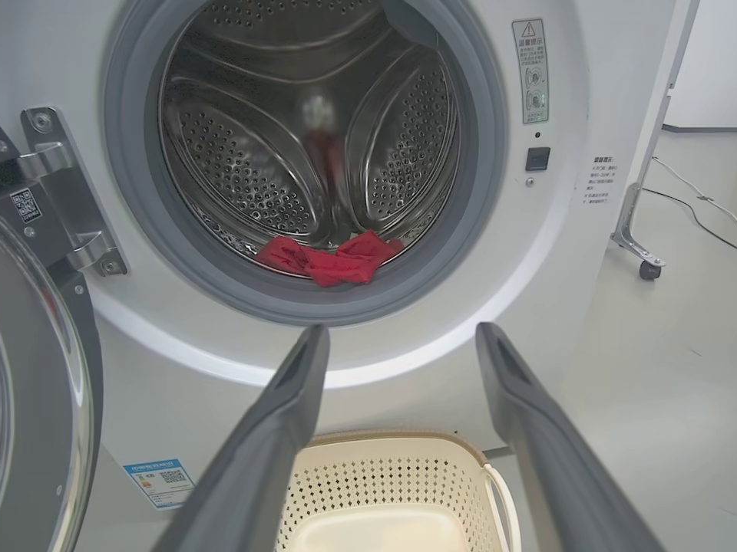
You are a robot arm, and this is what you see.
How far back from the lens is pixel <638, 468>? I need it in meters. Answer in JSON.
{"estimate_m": 0.519}
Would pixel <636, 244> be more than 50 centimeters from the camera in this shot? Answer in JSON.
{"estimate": true}
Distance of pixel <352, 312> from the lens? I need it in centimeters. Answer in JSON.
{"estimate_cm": 38.2}
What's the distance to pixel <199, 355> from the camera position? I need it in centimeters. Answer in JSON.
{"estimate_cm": 37.8}
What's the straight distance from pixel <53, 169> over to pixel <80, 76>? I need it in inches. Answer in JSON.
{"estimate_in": 2.6}
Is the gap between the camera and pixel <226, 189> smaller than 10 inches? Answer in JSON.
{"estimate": false}
